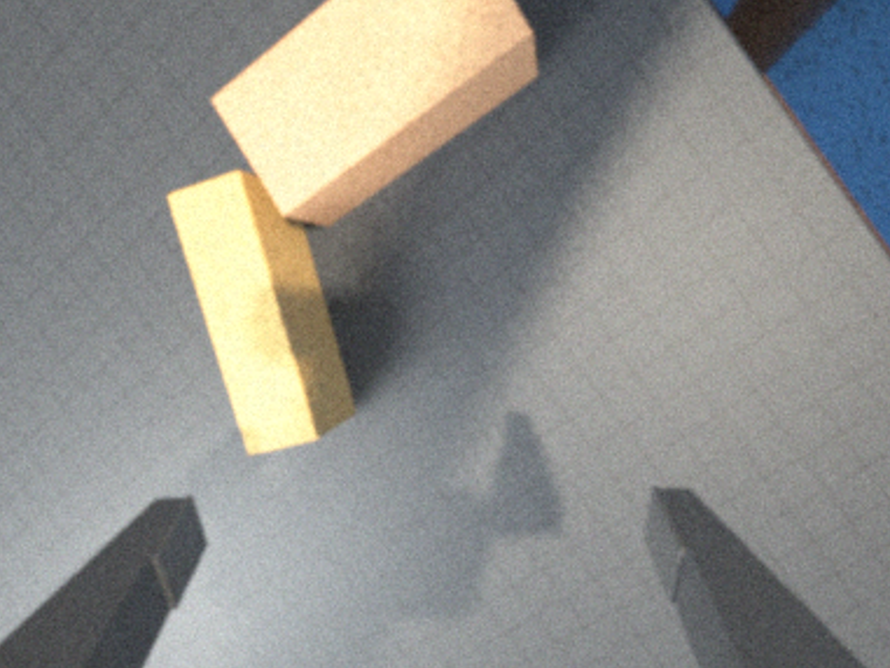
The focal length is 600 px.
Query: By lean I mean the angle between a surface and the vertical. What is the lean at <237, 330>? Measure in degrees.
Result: 90
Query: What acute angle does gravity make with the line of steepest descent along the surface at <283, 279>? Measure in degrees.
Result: 1
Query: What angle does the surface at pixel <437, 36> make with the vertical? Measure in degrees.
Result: 90
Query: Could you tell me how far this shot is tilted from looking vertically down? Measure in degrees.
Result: 12
